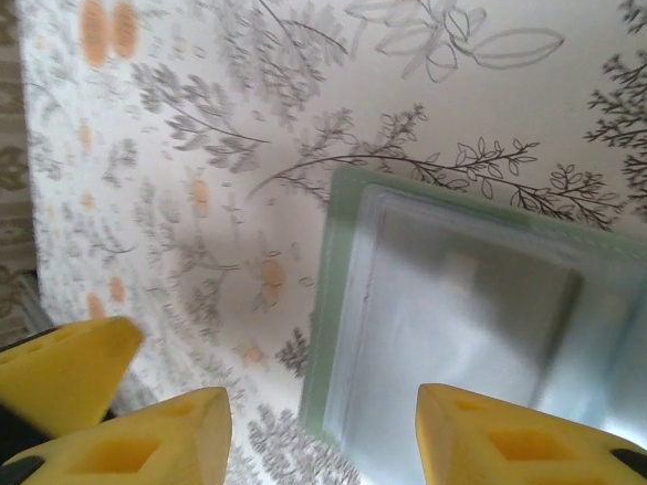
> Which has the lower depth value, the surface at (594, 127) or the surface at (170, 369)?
the surface at (594, 127)
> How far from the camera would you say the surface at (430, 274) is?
13 centimetres
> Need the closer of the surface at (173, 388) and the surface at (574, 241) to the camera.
the surface at (574, 241)
